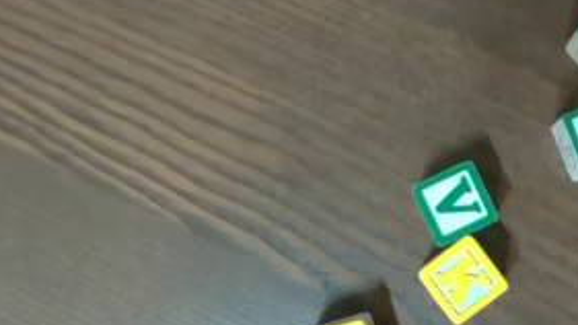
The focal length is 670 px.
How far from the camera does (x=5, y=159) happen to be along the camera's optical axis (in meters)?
0.376

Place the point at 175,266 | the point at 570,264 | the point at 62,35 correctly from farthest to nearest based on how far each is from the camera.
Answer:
the point at 62,35 → the point at 175,266 → the point at 570,264

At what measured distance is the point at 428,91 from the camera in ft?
1.083

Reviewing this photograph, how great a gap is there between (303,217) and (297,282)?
0.108 feet

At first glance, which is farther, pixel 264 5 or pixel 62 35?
pixel 62 35

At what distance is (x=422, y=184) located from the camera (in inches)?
11.67

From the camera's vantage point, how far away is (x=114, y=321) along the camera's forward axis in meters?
0.354

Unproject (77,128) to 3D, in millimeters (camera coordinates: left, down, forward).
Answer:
(107, -17, 369)

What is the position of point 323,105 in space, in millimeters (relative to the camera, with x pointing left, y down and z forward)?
(-19, -28, 341)

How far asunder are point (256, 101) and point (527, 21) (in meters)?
0.142

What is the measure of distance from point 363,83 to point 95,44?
14.2 cm

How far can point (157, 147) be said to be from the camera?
35.8 cm

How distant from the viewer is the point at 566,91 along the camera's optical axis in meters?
0.315

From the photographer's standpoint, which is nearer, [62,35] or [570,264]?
[570,264]

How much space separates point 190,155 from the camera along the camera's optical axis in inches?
13.94

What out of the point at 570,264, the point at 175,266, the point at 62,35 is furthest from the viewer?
the point at 62,35

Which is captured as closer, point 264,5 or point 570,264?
point 570,264

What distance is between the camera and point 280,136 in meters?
0.344

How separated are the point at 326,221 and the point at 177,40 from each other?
121 millimetres

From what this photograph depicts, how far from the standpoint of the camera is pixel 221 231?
34.6cm

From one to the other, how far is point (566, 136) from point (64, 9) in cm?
26.4

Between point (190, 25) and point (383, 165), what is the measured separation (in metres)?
0.123

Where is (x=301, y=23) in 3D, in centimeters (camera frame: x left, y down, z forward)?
(-0.8, -7.0, 34.8)
